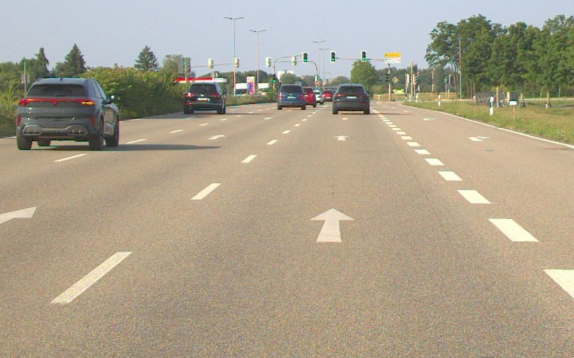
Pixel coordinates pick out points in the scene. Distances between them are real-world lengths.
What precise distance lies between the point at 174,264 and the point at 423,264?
6.77 feet

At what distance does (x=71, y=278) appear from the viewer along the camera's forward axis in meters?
15.2

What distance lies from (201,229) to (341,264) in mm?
3678

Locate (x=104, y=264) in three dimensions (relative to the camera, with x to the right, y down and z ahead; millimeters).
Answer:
(-1483, 692, 16298)

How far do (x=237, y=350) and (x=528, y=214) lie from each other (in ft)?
37.3

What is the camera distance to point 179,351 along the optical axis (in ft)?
36.9

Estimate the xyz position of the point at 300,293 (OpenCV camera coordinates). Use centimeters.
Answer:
(10, 81, 1422)

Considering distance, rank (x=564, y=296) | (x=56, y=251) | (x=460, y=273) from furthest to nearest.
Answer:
(x=56, y=251)
(x=460, y=273)
(x=564, y=296)

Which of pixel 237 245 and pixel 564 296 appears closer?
pixel 564 296

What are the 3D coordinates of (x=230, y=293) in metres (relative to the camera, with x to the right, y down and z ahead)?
(-0.40, 0.81, 14.27)

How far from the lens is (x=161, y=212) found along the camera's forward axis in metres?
22.7

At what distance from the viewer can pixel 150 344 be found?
11.6 meters

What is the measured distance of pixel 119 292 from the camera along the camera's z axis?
1426 cm

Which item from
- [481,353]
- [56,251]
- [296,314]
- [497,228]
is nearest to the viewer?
[481,353]

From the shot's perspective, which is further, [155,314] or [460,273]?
[460,273]

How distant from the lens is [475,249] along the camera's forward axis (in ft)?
58.5

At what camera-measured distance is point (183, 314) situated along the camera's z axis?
510 inches

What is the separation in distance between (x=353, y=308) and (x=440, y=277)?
229 cm

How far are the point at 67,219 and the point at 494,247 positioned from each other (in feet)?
17.8

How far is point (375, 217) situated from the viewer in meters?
22.0

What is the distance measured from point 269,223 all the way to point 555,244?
11.8 ft

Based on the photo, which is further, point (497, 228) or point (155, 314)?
point (497, 228)

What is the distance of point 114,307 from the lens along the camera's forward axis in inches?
526
